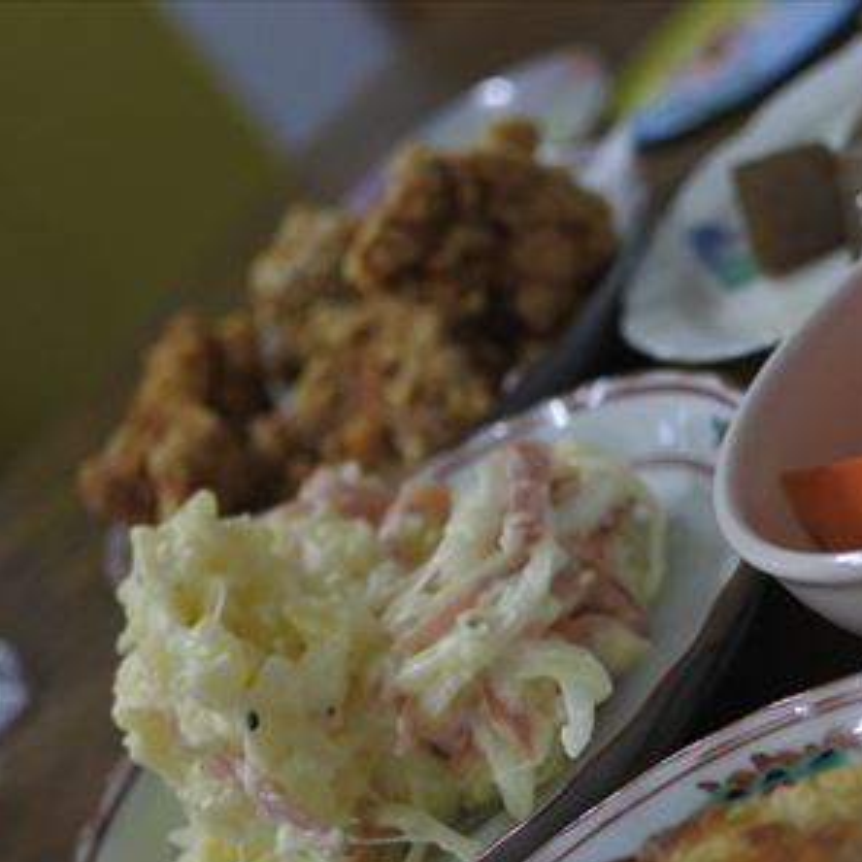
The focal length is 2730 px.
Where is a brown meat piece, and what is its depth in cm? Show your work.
Location: (484, 240)
Edge pixels: (359, 228), (613, 251)
Apparent size = √((613 − 359)² + (251 − 228)²) = 255 px
Actual size ≈ 6.3 cm
Distance = focal length × actual size / apparent size = 2730 × 6.3 / 255 = 67.4 cm
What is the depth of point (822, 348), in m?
0.507
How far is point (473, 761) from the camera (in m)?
0.513
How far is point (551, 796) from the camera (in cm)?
49.4
